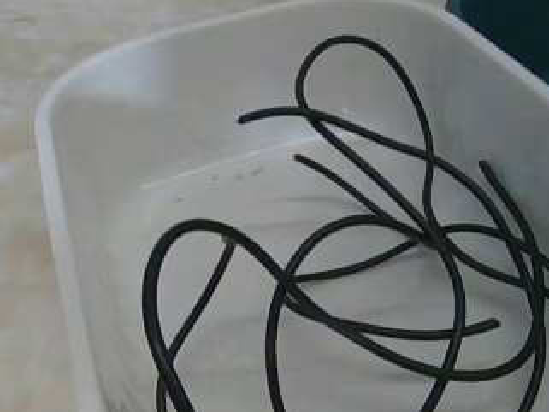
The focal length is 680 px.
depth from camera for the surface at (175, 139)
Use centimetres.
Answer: 29.4 cm.
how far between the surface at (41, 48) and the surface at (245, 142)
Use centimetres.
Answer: 18.7 cm.
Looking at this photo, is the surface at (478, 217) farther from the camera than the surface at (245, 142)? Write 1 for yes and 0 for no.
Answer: 0
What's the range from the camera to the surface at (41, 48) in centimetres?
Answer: 41.9 cm.
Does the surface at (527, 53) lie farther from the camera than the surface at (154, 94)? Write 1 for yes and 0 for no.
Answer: 1
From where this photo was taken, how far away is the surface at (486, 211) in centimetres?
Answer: 24.3 cm.
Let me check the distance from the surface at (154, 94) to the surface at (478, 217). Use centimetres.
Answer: 14.0 cm.
